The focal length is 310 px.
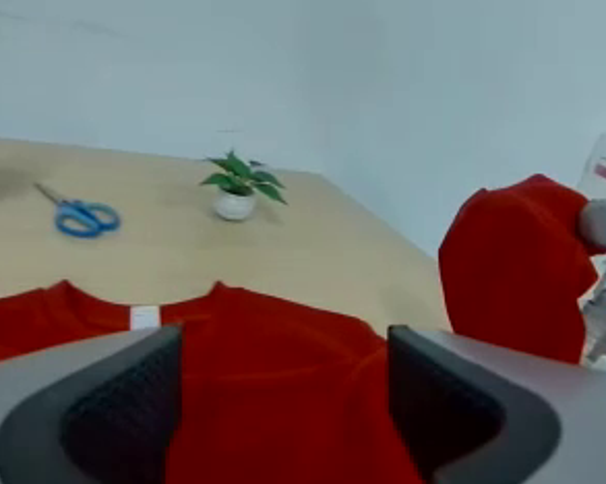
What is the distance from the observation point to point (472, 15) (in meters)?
0.683

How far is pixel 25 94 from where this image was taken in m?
0.449

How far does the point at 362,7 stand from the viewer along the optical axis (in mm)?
588

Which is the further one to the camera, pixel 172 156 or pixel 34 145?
pixel 172 156

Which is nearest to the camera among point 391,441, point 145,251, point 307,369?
point 391,441

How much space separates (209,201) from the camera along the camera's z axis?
1.534 ft

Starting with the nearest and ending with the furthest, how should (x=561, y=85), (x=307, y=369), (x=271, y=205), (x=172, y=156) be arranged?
1. (x=307, y=369)
2. (x=271, y=205)
3. (x=172, y=156)
4. (x=561, y=85)

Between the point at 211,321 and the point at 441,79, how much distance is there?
2.805 feet

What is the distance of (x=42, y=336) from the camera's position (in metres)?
0.177

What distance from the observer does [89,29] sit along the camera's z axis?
0.434 metres

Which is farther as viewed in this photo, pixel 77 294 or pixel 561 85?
pixel 561 85

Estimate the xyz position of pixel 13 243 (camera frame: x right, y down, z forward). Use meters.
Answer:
(-0.283, 0.014, 0.241)

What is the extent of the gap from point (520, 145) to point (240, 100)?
3.442 feet

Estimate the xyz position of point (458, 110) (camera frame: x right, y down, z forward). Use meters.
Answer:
(0.475, -0.379, 0.836)

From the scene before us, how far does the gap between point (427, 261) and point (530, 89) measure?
912mm

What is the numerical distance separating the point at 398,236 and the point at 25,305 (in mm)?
550

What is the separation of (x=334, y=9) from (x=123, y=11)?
0.451 m

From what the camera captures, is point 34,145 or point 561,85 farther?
point 561,85

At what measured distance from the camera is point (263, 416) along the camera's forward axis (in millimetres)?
203

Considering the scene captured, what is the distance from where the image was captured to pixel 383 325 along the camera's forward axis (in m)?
0.343

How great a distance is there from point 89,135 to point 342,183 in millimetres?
621

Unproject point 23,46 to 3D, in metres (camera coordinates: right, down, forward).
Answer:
(-0.550, -0.358, 0.399)

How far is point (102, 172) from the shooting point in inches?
16.73
